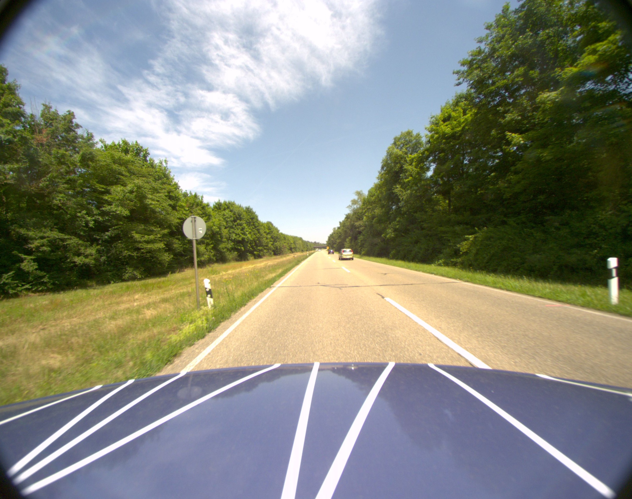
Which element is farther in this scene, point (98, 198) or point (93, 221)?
point (98, 198)

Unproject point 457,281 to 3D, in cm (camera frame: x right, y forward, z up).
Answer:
(618, 979, -128)

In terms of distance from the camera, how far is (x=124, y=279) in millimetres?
18899

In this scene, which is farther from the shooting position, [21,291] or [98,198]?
[98,198]

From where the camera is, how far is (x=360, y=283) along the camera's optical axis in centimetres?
1050

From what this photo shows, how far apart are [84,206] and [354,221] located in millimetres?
51411

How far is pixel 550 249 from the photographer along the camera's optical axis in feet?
31.5

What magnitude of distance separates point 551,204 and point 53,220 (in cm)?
3091

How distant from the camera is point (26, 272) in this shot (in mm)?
13237

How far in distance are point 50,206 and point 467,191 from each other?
28.1 metres

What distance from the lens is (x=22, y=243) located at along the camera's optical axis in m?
13.5

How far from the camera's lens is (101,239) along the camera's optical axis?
17084mm

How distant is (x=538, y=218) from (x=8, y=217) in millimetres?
33613

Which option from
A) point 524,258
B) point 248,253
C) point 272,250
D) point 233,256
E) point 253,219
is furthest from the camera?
point 272,250

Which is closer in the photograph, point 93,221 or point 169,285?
point 169,285

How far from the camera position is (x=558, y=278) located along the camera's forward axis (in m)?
9.16

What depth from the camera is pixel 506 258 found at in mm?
11767

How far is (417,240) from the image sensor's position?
22807 mm

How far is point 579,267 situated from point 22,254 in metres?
28.2

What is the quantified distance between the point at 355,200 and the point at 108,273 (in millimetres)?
43936

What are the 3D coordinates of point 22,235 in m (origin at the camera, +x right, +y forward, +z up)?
(-18.05, 13.58, 1.01)

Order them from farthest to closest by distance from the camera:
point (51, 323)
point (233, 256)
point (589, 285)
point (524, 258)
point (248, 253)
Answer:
point (248, 253), point (233, 256), point (524, 258), point (589, 285), point (51, 323)

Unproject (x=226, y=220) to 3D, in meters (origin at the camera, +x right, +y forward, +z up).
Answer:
(-18.55, 45.54, 6.38)
